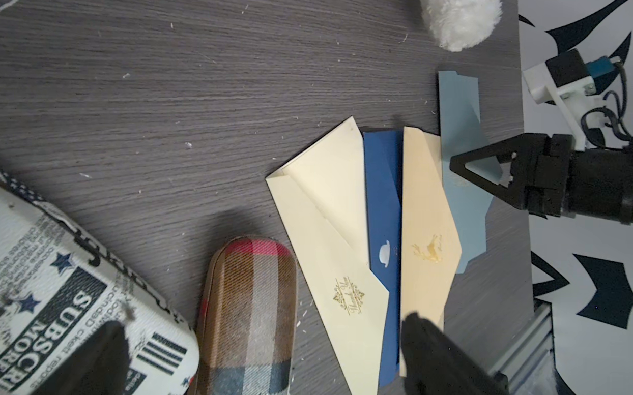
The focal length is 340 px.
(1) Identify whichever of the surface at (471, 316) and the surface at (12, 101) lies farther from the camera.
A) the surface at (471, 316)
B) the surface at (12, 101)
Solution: A
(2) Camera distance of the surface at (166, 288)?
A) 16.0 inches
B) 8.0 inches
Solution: B
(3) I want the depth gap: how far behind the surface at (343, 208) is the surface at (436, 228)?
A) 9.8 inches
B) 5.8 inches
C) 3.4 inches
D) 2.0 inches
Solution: D
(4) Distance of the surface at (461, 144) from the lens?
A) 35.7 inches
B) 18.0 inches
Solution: B
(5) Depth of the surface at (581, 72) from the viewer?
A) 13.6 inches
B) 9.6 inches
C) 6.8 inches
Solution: A
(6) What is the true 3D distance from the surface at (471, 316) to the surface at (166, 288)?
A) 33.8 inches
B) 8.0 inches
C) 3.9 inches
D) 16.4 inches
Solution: D
